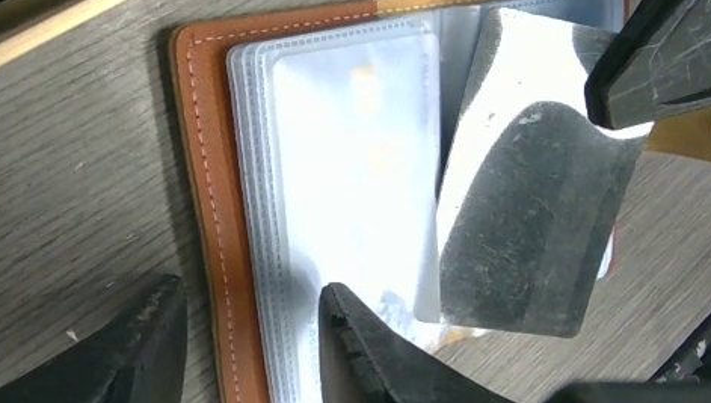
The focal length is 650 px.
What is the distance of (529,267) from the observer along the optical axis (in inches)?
7.72

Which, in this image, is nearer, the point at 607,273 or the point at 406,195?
the point at 406,195

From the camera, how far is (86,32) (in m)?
0.124

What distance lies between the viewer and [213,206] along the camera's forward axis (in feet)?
0.476

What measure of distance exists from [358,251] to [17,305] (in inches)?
3.24

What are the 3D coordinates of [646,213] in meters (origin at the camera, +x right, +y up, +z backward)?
(0.112, -0.005, -0.271)

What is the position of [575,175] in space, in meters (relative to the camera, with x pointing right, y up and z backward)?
(0.061, 0.007, -0.195)

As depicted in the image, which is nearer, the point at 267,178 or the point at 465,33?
the point at 267,178

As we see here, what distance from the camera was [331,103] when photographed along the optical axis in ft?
0.504

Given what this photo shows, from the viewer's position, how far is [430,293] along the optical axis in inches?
7.35

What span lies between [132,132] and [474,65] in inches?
3.71

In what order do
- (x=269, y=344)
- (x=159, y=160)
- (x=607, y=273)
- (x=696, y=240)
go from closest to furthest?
(x=159, y=160), (x=269, y=344), (x=607, y=273), (x=696, y=240)

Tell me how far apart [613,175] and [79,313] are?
149 mm

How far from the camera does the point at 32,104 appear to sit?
11.9cm

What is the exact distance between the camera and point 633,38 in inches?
6.95

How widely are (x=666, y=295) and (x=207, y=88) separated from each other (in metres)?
0.234

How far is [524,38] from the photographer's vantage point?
0.597ft

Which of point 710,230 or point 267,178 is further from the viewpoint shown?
point 710,230

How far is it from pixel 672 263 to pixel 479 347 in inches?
4.58

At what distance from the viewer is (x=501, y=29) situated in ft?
0.589

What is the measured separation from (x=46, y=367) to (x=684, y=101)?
0.536 feet

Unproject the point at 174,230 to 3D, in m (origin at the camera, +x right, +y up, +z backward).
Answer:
(-0.041, -0.007, -0.144)

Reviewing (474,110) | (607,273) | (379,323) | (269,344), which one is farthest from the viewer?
(607,273)
